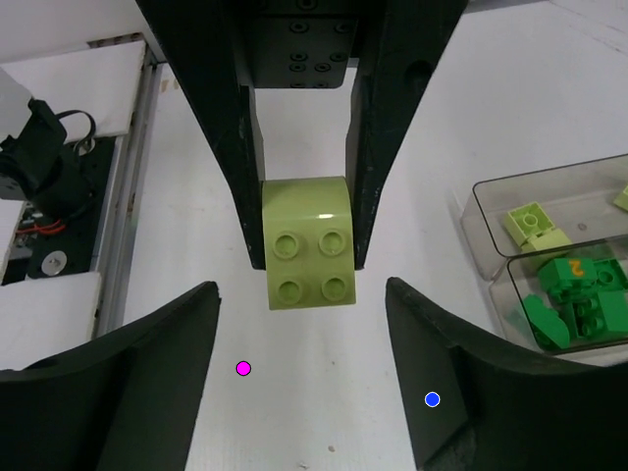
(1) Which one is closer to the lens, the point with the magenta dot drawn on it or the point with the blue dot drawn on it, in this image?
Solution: Checking the point with the magenta dot drawn on it against the point with the blue dot drawn on it, the one with less depth is the point with the blue dot drawn on it.
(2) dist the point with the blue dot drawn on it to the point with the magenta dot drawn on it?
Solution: The real-world distance between the point with the blue dot drawn on it and the point with the magenta dot drawn on it is approximately 0.304 m.
